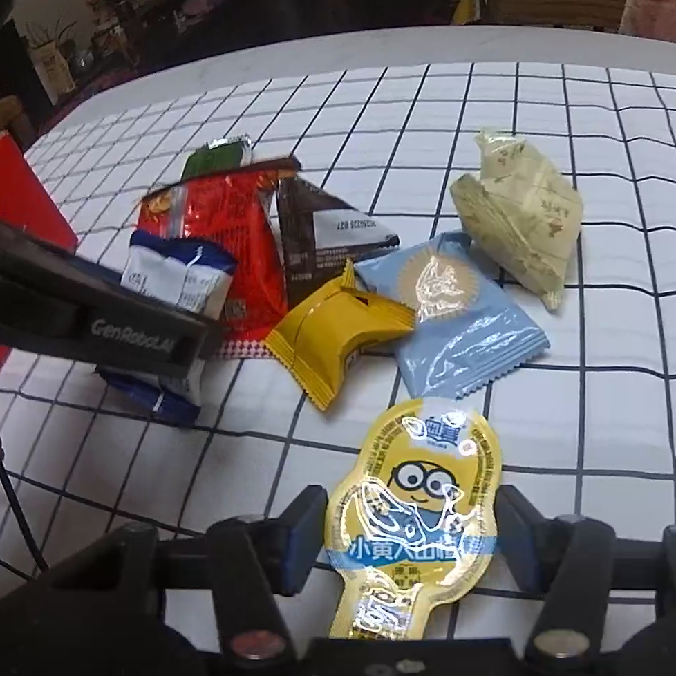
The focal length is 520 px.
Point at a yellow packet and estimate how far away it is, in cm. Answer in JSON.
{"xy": [317, 341], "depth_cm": 20.6}
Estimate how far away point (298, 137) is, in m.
0.347
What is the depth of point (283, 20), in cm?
269.1
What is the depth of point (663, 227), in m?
0.250
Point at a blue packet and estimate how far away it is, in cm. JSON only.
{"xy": [471, 334], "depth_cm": 21.4}
